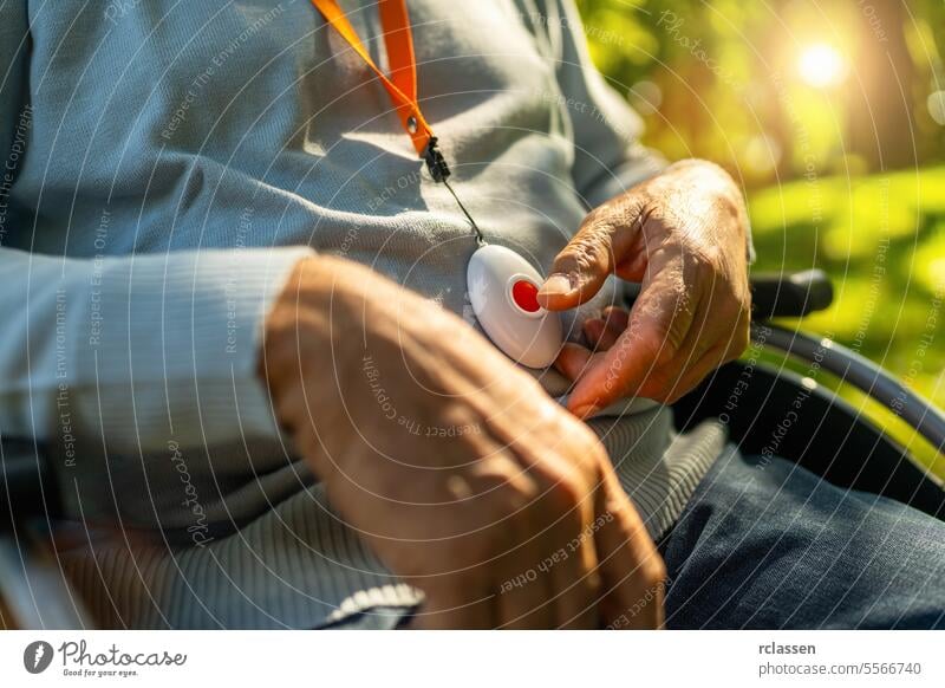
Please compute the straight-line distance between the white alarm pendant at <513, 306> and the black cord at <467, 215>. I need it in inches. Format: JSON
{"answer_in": 1.9}
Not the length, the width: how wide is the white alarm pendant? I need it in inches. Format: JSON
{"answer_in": 1.3}
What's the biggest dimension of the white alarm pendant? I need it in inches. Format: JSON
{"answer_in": 2.3}
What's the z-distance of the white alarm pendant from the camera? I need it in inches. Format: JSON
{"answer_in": 23.7}
